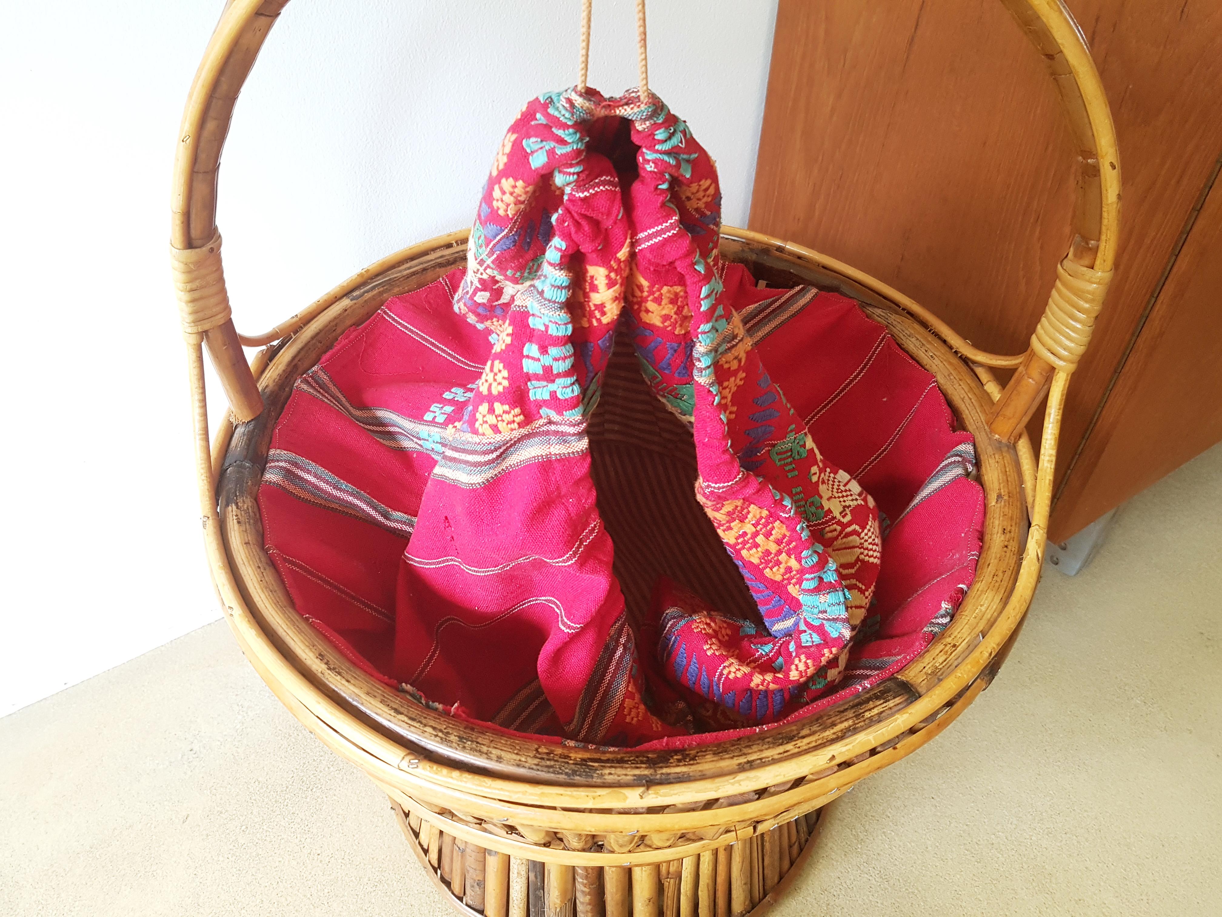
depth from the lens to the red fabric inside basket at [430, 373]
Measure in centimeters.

The camera sees the red fabric inside basket at [430, 373] at a depth of 61.6 centimeters.

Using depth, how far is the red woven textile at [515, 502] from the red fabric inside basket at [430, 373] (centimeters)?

Measured in 3D, the distance from the red woven textile at [515, 502] to the red fabric inside basket at [430, 373] is 15.9 centimeters.

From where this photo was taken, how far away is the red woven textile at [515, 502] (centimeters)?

The range from the camera to the red woven textile at [515, 502] is 48.4 centimeters.

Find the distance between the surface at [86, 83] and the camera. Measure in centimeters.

The distance from the camera to the surface at [86, 83] is 50.8 centimeters.

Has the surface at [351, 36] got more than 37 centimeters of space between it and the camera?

yes

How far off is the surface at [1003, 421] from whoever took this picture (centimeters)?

The camera is separated from the surface at [1003, 421] by 52.9 centimeters.

